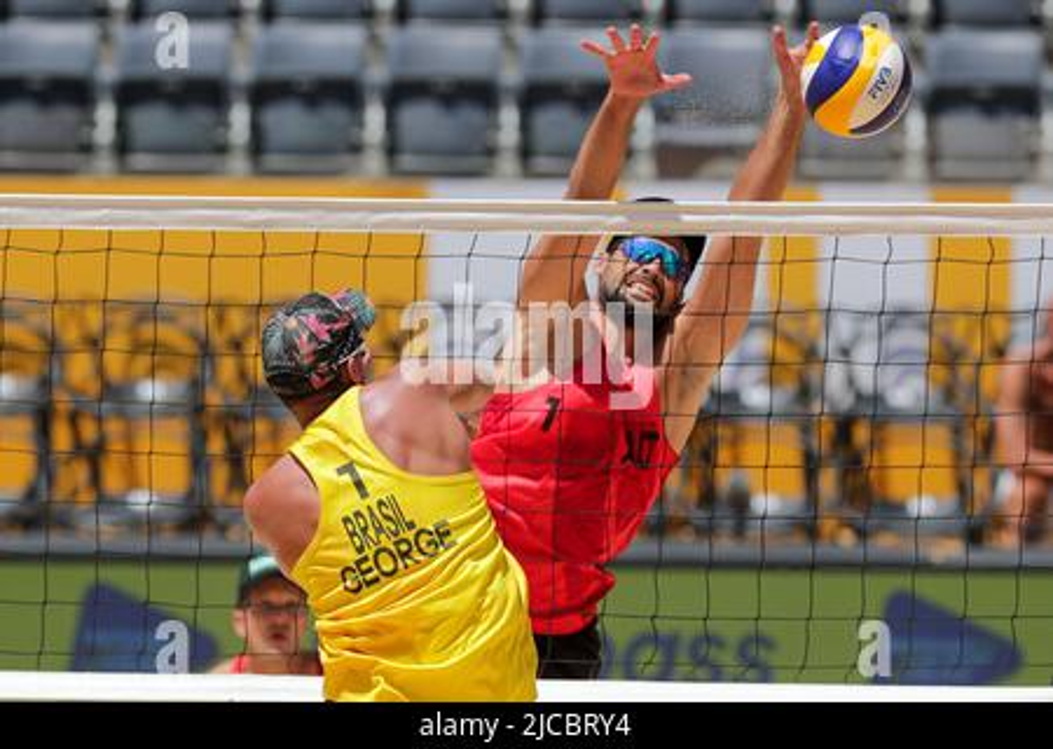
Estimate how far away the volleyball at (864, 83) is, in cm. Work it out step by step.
Edges: (865, 15), (865, 137)
Physical size ~ 30.6 cm
Size in the image = 137 - 15 = 122 px
Focal length ~ 4110 px
Depth = focal length * physical size / size in the image = 4110 * 30.6 / 122 = 1030.9 cm
